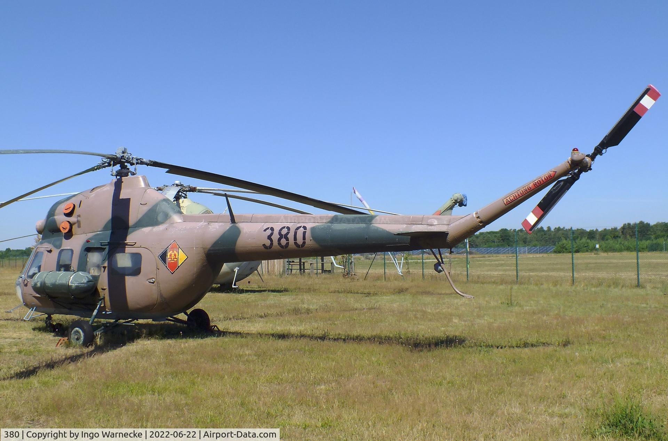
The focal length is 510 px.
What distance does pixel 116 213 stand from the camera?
1065cm

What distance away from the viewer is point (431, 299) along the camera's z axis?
17.8 m

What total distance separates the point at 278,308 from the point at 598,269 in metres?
30.8

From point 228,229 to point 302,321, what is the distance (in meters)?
4.04

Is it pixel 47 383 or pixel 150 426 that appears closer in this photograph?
pixel 150 426

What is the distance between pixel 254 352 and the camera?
29.4ft

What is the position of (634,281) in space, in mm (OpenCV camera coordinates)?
(13750, 2799, 23266)

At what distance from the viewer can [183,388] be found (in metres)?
6.86

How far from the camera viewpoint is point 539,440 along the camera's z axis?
192 inches

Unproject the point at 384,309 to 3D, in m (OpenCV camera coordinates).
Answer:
(1.50, 2.63, 15.04)

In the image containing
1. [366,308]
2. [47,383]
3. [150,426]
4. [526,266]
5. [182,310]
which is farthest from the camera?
[526,266]

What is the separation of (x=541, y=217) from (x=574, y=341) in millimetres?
3238

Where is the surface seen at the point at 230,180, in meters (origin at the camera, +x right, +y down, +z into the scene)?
(-1.81, -0.70, 8.88)

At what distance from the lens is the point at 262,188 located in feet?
29.5

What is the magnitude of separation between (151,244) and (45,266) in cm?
299

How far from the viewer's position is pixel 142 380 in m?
7.22

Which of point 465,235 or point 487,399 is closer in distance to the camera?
point 487,399

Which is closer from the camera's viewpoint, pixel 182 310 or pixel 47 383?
pixel 47 383

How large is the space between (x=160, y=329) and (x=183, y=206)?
24.3 feet

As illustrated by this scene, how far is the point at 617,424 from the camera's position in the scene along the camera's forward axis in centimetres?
508

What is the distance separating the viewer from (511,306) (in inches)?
605

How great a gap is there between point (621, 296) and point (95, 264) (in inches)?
652

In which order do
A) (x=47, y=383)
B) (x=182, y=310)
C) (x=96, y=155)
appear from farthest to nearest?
(x=182, y=310)
(x=96, y=155)
(x=47, y=383)
